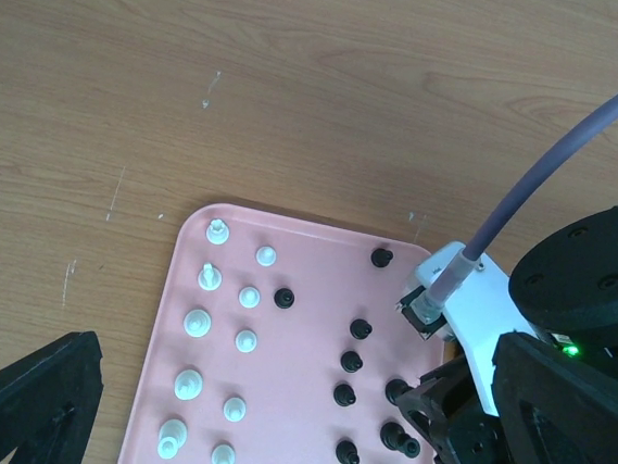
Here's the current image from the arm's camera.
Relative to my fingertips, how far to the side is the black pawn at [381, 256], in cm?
6.9 centimeters right

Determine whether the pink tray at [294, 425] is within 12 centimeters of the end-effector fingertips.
no

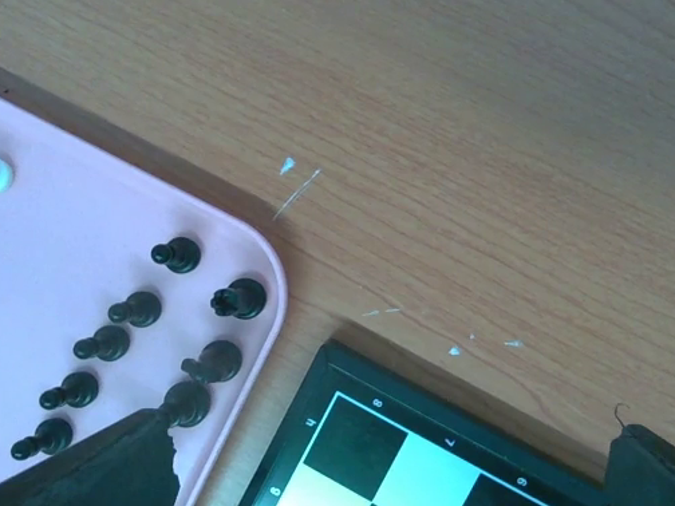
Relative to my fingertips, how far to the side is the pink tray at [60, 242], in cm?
15.0 centimeters left

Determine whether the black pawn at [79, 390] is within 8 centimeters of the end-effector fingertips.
no

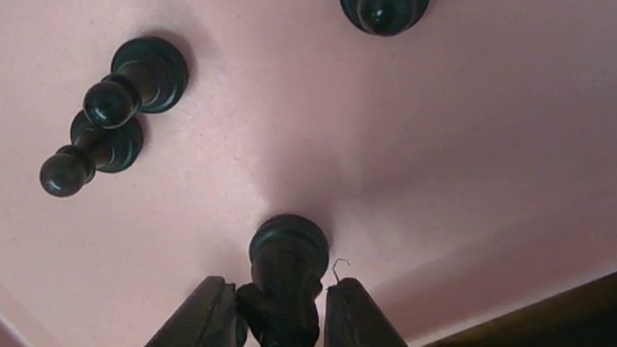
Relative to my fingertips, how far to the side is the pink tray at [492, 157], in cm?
4.0 centimeters right

